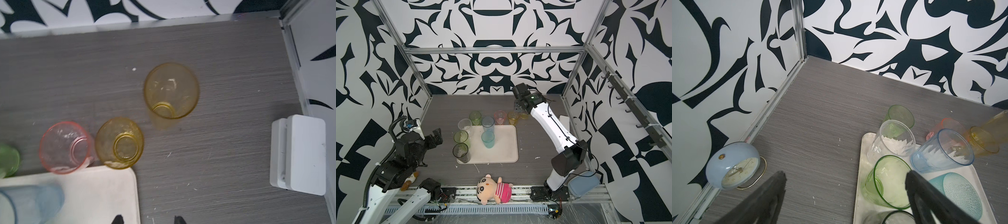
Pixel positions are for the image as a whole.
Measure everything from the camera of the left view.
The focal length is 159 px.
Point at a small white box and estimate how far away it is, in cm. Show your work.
Position in the image: (298, 154)
Endpoints: (297, 191), (299, 115)
Span in pixels = sqrt((299 - 297)^2 + (191 - 115)^2) = 76 px
Real span: about 14.1 cm
Depth = focal length * real span / span in pixels = 159 * 14.1 / 76 = 29.5 cm
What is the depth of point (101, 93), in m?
0.38
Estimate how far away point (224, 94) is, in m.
0.39
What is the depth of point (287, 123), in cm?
33.8
